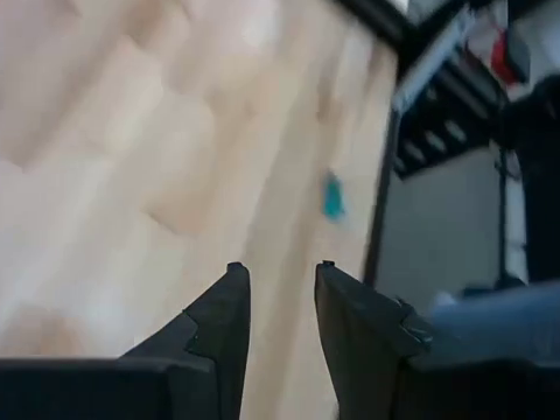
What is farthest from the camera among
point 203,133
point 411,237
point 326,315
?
point 411,237

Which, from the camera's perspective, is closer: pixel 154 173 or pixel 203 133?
pixel 154 173

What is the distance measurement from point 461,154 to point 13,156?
695 millimetres

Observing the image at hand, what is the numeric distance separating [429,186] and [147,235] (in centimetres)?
204.0

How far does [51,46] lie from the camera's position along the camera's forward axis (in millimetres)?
291

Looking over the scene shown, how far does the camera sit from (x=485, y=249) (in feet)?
7.378

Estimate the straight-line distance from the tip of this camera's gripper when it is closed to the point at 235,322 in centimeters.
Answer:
3.9

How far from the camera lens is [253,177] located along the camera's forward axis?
369 mm

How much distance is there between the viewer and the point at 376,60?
55.8 cm

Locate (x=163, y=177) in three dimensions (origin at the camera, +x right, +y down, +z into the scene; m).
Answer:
(-0.099, -0.027, 0.314)

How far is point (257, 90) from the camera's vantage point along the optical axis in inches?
15.98

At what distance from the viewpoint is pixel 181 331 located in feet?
0.213

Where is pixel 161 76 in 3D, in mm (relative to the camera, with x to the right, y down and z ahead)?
(-110, -124, 343)

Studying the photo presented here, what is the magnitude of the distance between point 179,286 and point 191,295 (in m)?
0.013

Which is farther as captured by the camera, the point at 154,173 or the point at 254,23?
the point at 254,23

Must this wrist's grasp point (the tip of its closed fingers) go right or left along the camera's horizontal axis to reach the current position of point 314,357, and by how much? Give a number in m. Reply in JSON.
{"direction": "right", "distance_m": 0.030}

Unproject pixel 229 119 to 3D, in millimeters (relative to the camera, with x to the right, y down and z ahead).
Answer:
(-51, -90, 373)

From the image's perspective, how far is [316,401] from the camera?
0.334 m

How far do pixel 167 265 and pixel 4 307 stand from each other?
0.112 metres

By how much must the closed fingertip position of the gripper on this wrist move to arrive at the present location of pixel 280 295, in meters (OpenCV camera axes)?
(-0.001, 0.058, 0.236)

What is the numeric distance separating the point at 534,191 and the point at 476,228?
59.5cm

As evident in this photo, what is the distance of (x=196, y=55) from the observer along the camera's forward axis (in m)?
0.373

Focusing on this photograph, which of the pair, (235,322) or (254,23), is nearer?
(235,322)

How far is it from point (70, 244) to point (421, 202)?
6.483 ft

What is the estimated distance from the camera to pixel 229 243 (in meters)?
0.332

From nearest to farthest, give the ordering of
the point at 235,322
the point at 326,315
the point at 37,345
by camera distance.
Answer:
the point at 235,322, the point at 326,315, the point at 37,345

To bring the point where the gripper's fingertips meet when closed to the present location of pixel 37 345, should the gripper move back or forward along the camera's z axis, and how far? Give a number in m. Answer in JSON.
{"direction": "forward", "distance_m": 0.119}
